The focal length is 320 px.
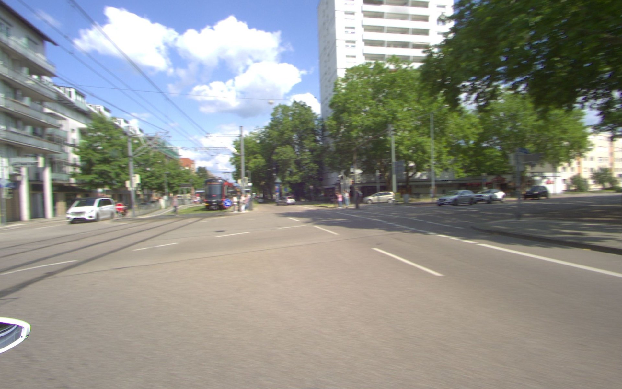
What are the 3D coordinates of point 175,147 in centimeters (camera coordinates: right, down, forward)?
(-1232, -460, 2876)

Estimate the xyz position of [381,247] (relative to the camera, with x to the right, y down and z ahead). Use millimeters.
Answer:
(1978, 1266, 8938)

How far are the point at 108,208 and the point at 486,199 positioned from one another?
118 ft

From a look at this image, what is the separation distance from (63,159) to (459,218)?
47.5 meters

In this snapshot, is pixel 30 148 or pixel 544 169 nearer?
pixel 30 148

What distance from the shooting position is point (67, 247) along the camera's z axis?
410 inches

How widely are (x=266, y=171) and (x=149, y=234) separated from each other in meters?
61.3

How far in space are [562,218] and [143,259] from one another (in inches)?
715

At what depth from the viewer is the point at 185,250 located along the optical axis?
9.08 metres

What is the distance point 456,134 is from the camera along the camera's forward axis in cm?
4517

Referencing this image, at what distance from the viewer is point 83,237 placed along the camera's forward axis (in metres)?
13.3

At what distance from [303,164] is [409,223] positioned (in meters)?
60.3

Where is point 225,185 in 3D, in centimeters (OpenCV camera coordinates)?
(-964, -156, 3574)

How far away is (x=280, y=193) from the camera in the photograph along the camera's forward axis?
66423mm

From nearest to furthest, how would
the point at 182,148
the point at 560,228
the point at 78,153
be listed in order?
the point at 560,228
the point at 182,148
the point at 78,153

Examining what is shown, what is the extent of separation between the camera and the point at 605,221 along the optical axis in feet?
44.1

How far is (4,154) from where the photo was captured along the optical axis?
28.2 metres

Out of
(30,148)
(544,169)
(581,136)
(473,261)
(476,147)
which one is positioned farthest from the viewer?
(544,169)

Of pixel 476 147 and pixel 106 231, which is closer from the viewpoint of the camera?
pixel 106 231

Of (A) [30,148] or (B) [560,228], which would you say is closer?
(B) [560,228]

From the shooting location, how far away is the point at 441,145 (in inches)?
1747

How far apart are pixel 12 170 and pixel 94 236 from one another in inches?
971

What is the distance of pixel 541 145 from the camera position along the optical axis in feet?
161
